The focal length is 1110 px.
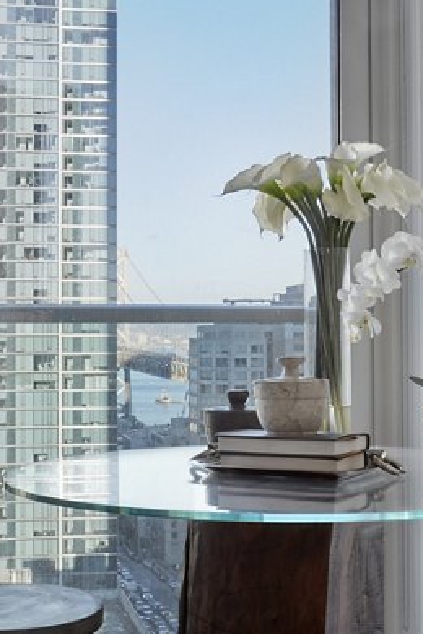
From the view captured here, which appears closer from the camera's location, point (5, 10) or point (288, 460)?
point (288, 460)

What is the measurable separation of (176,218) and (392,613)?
3.59 ft

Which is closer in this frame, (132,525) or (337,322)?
(337,322)

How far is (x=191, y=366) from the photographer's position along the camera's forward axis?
2.67 m

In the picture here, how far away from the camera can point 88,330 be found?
2574 mm

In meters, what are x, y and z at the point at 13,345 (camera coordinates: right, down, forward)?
(-0.45, 0.06, 2.51)

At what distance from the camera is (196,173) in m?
2.66

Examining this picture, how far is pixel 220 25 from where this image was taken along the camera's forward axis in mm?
2687

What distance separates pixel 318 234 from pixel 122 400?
857 millimetres

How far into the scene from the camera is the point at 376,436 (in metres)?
2.72

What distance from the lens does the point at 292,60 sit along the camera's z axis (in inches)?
108

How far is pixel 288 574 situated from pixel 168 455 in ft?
1.29

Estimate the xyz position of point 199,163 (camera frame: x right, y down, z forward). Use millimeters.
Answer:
(-30, -370, 2662)

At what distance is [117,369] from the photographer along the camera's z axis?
260 cm

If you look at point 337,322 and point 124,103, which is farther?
point 124,103

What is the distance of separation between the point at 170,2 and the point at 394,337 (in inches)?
38.4

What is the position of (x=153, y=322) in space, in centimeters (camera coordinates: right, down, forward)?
(-14, 1, 263)

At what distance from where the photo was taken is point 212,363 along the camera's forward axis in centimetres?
269

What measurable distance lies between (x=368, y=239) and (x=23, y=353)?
0.88m

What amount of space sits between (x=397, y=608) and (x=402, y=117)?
3.92ft

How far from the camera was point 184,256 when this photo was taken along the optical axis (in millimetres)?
2657
